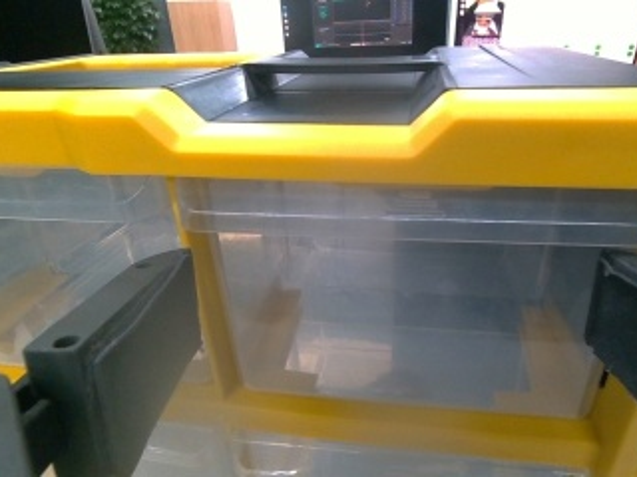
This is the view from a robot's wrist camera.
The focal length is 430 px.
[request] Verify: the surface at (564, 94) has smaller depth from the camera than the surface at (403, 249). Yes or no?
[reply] yes
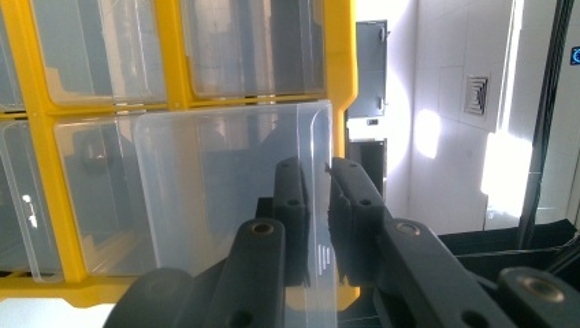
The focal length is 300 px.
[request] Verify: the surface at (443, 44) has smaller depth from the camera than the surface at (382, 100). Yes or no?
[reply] yes
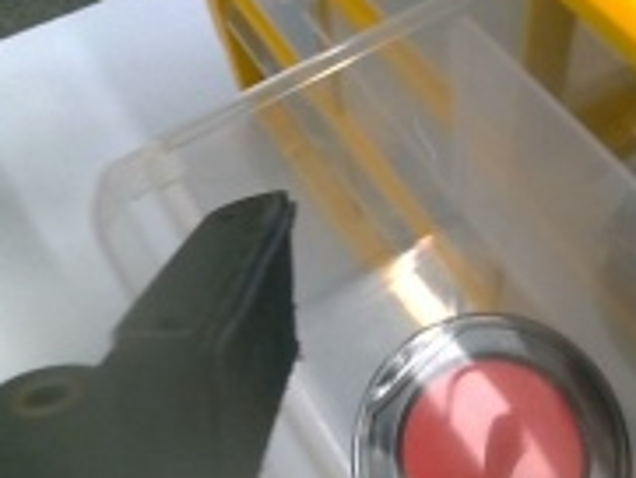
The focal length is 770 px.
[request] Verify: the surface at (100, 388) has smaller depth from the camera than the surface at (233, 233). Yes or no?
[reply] yes
